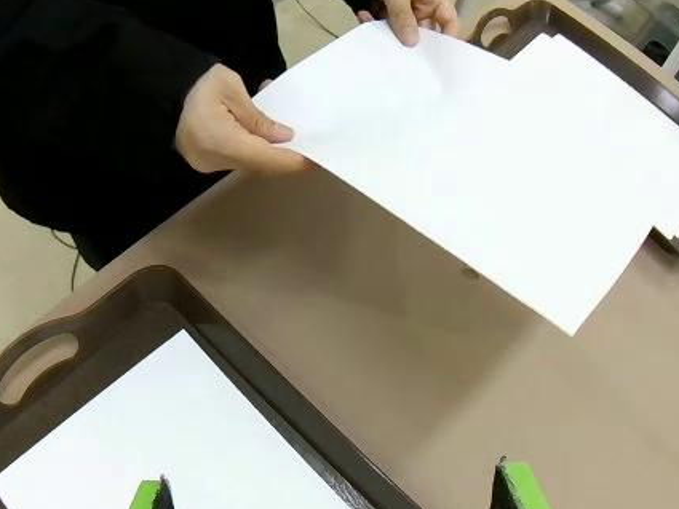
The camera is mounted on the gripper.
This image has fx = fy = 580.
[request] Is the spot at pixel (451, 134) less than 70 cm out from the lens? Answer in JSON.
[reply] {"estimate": true}
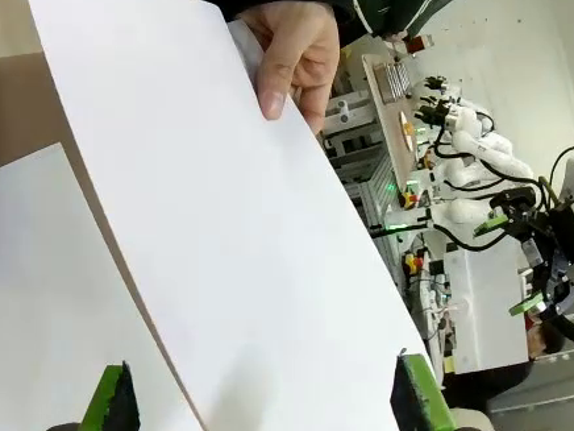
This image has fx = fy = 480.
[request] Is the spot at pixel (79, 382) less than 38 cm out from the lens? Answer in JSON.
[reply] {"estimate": true}
